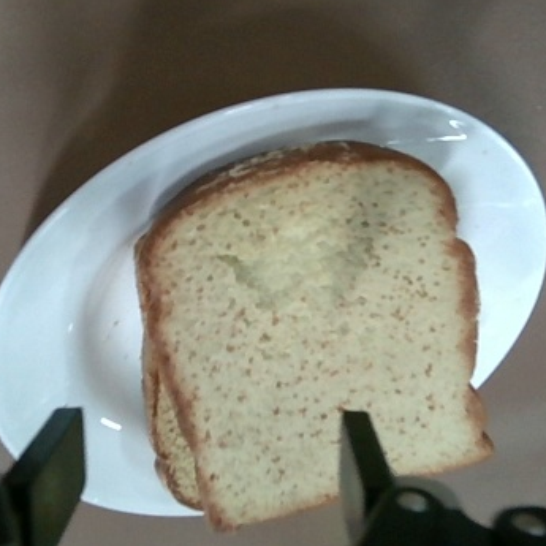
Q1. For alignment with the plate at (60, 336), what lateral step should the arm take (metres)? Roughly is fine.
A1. Left: 0.06 metres.

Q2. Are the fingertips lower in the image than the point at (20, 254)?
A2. Yes.

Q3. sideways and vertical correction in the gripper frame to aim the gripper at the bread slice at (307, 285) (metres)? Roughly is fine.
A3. Right: 0.03 metres; up: 0.03 metres.

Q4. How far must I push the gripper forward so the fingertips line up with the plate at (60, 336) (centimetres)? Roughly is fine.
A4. 5 centimetres.

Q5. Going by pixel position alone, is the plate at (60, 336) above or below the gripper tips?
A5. Above.

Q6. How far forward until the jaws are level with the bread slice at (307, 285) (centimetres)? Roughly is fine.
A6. 4 centimetres.

